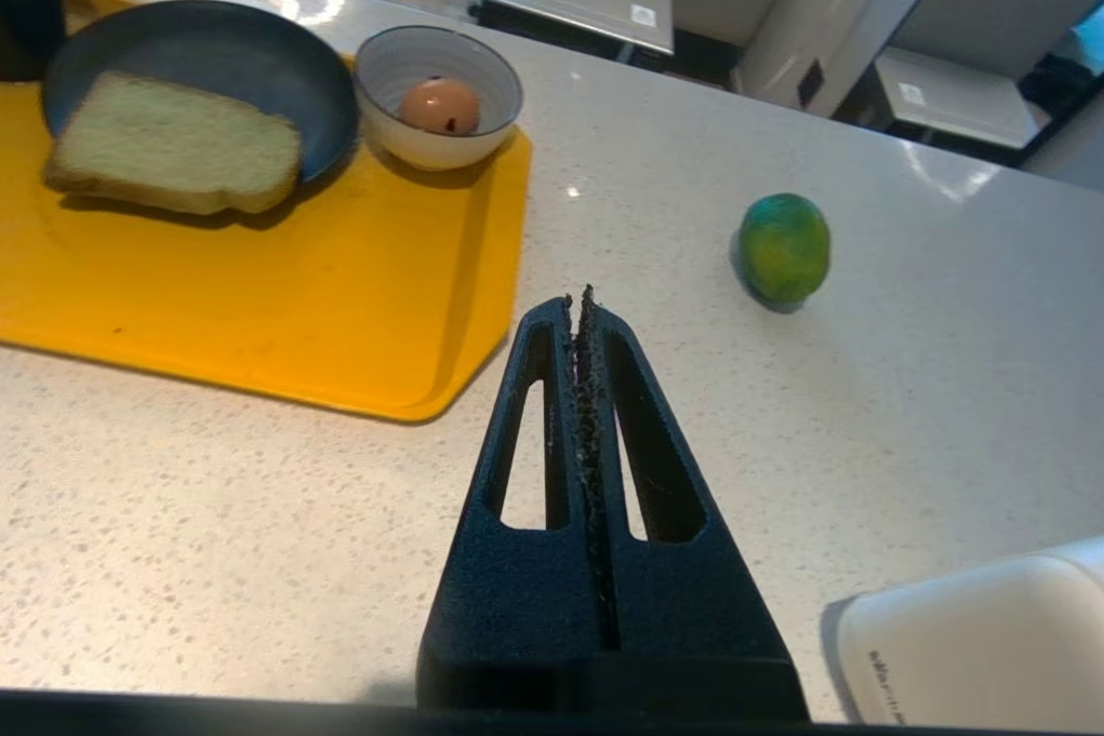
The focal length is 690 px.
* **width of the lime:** 71 mm.
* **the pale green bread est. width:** 137 mm.
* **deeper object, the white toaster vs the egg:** The egg.
